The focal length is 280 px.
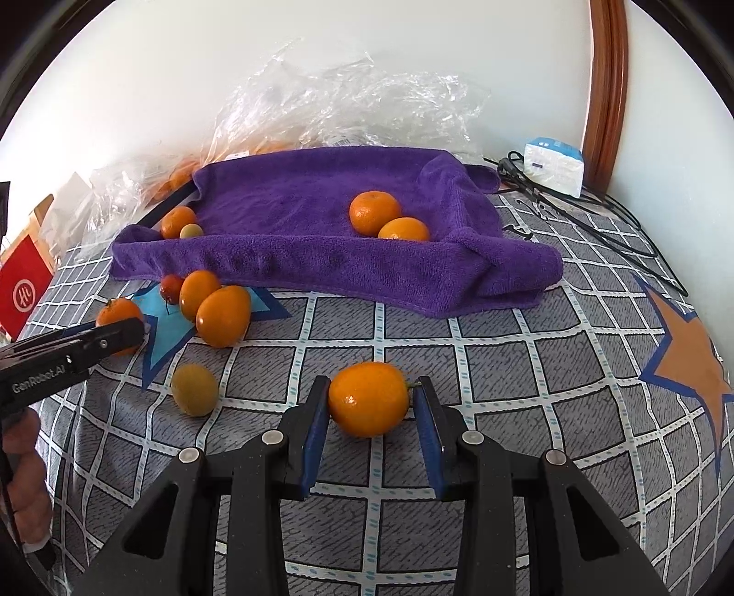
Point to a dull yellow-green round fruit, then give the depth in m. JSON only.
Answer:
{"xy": [194, 389], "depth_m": 0.114}

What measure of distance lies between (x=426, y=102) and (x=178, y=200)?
35.2 centimetres

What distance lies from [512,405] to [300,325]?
4.88 inches

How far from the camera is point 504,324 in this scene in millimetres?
152

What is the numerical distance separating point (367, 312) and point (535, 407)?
107 millimetres

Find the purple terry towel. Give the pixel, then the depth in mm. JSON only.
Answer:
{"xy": [298, 206], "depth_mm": 255}

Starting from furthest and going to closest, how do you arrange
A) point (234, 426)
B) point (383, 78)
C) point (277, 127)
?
1. point (277, 127)
2. point (383, 78)
3. point (234, 426)

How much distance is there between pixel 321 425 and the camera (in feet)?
0.306

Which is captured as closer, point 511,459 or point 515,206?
point 511,459

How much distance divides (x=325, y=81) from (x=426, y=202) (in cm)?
28.9

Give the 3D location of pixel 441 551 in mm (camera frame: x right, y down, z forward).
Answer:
(26, 91, 76)

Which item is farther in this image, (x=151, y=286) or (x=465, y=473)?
(x=151, y=286)

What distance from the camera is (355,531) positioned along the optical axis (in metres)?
0.086

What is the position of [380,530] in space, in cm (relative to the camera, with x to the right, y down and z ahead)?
(0.3, 8.5, 8.6)

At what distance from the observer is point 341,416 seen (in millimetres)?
102

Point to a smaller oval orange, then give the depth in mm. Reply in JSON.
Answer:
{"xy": [368, 398], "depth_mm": 101}

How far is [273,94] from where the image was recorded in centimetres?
32.4

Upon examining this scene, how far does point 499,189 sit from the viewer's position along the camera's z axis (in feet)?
0.956

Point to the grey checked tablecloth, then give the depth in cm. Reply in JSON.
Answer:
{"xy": [505, 367], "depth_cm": 13.3}

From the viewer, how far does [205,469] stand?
0.206 ft

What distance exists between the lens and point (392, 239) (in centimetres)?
15.2
